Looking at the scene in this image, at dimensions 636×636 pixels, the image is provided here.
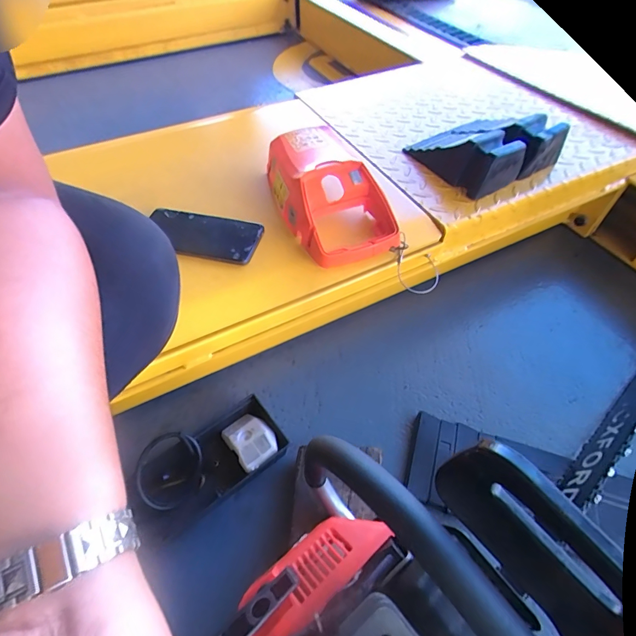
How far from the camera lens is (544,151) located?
556mm

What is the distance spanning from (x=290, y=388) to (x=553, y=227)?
0.634 meters

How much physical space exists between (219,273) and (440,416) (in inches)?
14.64

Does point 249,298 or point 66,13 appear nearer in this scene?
point 249,298

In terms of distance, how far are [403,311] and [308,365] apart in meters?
0.196

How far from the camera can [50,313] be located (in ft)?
0.689

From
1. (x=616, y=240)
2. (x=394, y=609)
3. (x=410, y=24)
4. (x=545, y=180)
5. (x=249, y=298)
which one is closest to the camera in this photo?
(x=394, y=609)

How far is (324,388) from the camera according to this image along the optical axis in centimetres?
58.6

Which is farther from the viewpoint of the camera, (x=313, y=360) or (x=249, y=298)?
(x=313, y=360)

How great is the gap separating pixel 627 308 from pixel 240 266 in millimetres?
663

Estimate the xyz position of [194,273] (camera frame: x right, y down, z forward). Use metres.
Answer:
(-0.157, -0.056, 0.475)

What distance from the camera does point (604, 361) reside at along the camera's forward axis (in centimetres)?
60.8

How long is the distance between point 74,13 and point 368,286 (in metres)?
1.637

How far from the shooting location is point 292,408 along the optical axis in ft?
1.863

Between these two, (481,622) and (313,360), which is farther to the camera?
(313,360)

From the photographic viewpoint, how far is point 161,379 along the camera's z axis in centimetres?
45.4

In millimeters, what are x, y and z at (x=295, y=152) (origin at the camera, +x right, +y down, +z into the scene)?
(-32, -239, 544)

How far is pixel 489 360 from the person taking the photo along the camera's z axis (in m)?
0.610

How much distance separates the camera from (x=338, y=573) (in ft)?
0.998

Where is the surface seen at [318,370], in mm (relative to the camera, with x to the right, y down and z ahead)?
(0, 85, 608)

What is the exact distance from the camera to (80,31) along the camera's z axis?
4.531 ft

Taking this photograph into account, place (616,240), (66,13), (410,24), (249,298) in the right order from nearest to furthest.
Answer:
(249,298) → (616,240) → (66,13) → (410,24)

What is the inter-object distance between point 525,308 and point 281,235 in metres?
0.458
